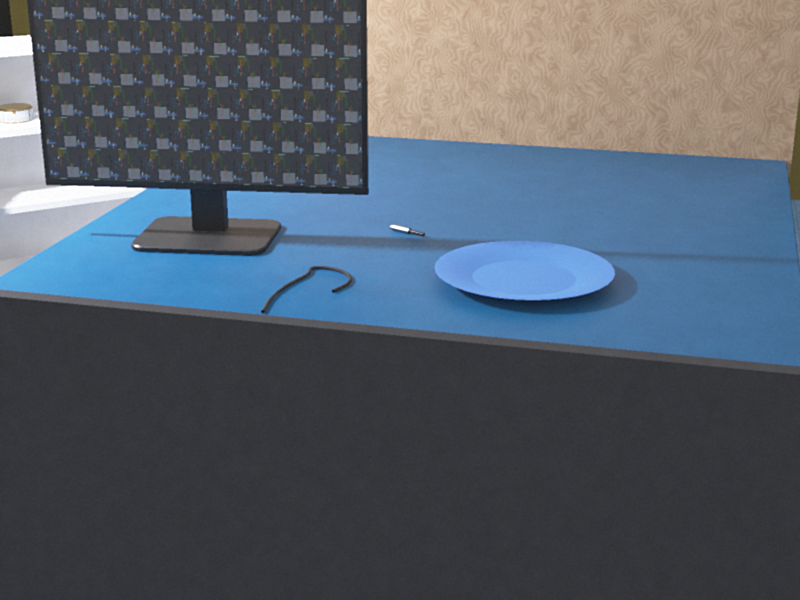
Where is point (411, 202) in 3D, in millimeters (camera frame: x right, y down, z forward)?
(21, -176, 2253)

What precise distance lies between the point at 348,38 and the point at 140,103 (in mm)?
353

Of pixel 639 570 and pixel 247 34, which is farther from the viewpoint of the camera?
pixel 247 34

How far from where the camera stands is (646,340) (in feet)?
5.392

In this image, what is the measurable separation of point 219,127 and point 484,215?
1.613 ft

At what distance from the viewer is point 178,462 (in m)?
1.366

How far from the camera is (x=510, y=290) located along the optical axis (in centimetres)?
181.0

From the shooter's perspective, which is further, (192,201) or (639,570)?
(192,201)

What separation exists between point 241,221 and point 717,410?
1.110m

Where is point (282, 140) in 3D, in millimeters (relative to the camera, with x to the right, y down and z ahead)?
(-186, -253, 1980)

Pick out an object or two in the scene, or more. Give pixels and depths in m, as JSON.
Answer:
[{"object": "monitor", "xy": [203, 105], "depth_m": 1.974}]

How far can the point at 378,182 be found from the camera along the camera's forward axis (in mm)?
2381

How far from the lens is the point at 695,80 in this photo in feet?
8.294

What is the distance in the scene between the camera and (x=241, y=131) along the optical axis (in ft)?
6.503

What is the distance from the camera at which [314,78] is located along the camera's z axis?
1939mm

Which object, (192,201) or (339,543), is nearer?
(339,543)

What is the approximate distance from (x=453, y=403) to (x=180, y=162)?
3.012ft

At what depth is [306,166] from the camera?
6.530ft
